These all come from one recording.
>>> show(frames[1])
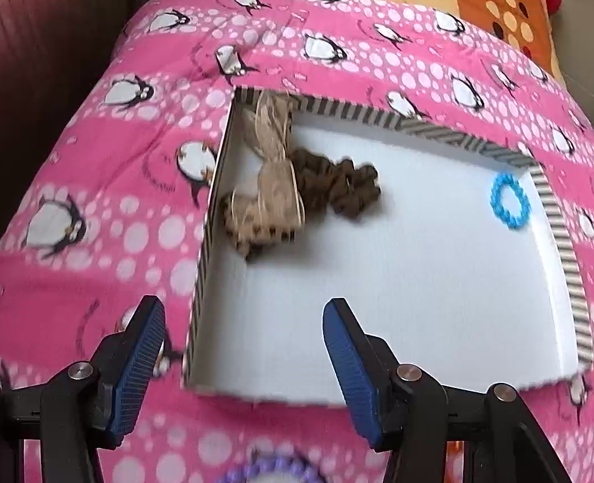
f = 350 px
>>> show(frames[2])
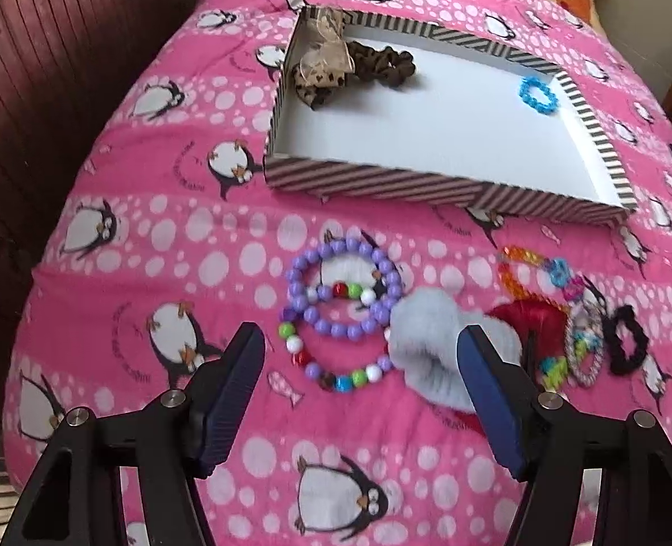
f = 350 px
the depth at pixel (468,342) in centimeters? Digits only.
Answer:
10.5
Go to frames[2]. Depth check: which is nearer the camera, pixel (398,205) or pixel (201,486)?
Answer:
pixel (201,486)
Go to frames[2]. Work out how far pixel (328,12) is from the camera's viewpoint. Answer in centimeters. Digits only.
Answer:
27.9
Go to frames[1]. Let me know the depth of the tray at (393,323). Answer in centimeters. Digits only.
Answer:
23.0
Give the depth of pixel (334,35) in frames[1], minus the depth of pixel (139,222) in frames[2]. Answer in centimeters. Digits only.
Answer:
16.2
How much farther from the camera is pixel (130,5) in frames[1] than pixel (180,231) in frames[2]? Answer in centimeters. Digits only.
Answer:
25.7
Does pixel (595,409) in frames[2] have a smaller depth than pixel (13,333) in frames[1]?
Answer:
No.
